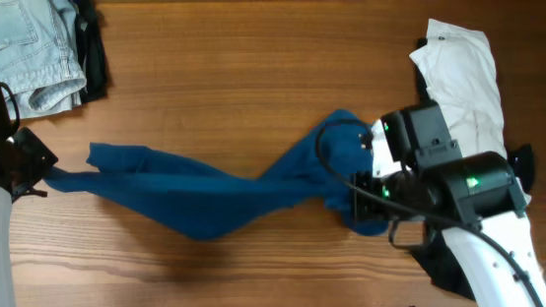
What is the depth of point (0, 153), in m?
0.464
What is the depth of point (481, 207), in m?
0.415
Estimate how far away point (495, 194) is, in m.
0.418
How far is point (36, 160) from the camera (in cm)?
62.7
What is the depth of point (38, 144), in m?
0.628
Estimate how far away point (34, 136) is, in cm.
62.7
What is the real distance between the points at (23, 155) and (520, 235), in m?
0.555
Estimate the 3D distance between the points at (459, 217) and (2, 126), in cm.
50.1
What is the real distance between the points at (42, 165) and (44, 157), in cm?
1.1
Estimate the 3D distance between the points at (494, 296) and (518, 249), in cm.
4.8
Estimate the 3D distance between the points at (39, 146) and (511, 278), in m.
0.581
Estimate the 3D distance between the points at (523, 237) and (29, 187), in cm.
59.4
